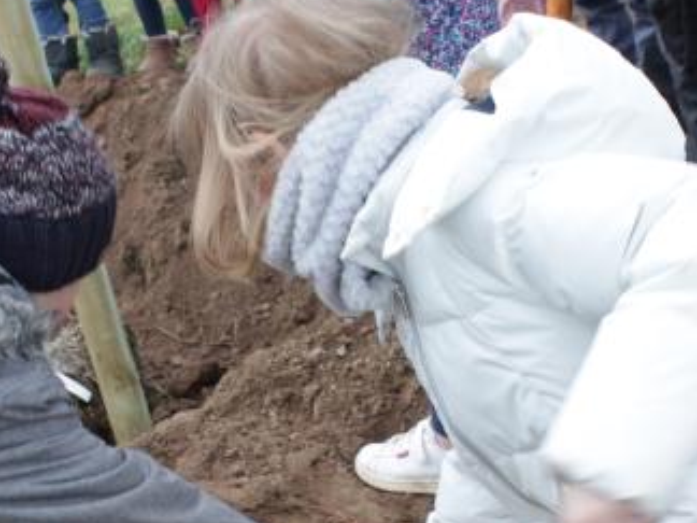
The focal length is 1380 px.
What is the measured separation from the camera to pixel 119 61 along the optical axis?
6.41 m

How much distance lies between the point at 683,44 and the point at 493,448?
1.66 meters

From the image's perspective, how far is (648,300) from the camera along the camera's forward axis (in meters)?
1.36

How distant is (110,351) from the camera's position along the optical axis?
3452 mm

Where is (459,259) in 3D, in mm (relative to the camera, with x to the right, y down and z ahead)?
(123, -1, 1550)

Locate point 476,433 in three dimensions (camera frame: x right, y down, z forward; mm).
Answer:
(155, 210, 1679)

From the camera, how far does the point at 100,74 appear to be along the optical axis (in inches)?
230

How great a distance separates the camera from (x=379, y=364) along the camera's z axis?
3.57 m

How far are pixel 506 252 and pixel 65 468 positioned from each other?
603 mm

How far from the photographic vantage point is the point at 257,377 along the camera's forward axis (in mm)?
3685

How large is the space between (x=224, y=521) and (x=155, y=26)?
4849 mm

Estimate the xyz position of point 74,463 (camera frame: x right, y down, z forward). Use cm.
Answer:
(-34, 25, 168)

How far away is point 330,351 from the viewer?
369 centimetres

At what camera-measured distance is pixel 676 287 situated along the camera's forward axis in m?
1.36

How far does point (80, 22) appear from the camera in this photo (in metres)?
6.59

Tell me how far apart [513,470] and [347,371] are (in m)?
1.92

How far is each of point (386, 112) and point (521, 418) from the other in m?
0.39
